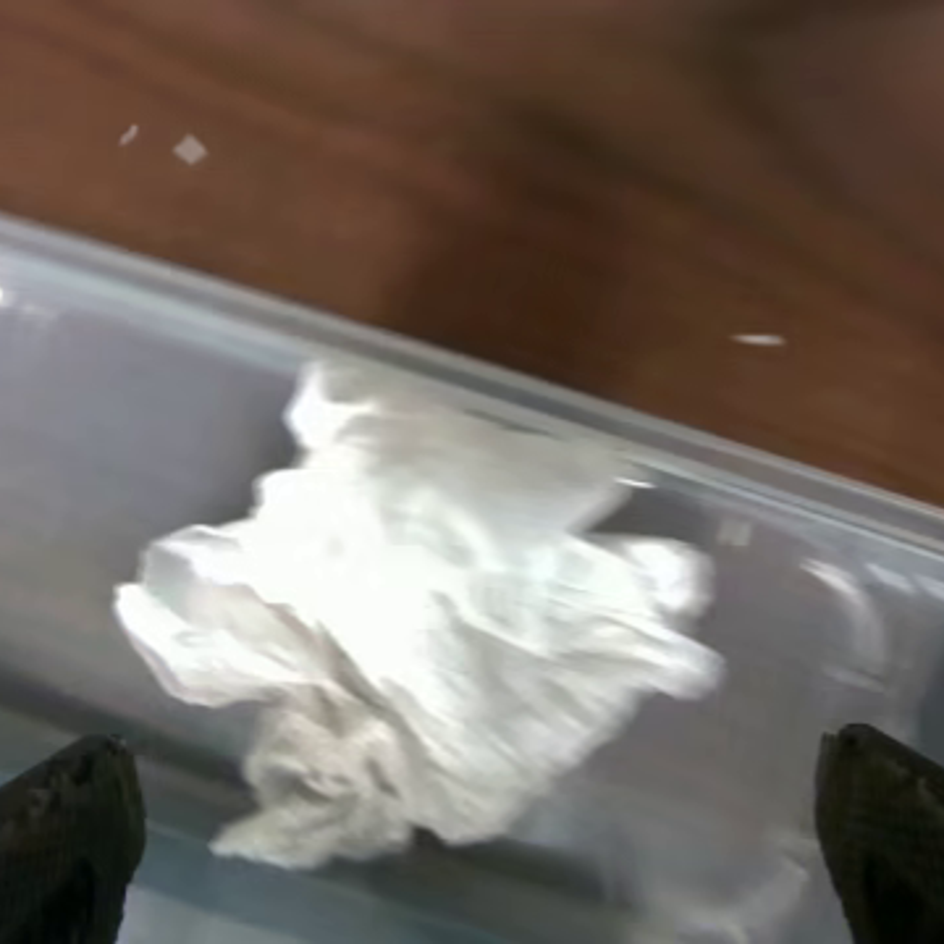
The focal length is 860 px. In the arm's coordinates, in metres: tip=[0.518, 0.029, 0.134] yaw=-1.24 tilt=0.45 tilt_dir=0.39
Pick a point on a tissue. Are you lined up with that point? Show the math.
Tissue: at (449, 638)
Spot straight below the gripper: (479, 616)
Error right in the picture ≈ -0.006 m
Error up in the picture ≈ -0.005 m
Picture right, in the arm's axes = (cos(yaw), sin(yaw)) = (cos(-1.24), sin(-1.24)) = (0.325, -0.946)
Picture up, in the arm's axes = (-sin(yaw), cos(yaw)) = (0.946, 0.325)
Move = error right × picture right + error up × picture up = -0.006 × (0.325, -0.946) + (-0.005) × (0.946, 0.325) = (-0.007, 0.004) m
New position = tip + move = (0.518, 0.029) + (-0.007, 0.004) = (0.511, 0.033) m
Distance to move = √((-0.007)² + 0.004²) = 0.008 m
Lined up (within 0.02 m)? 0.008 < 0.02, so yes
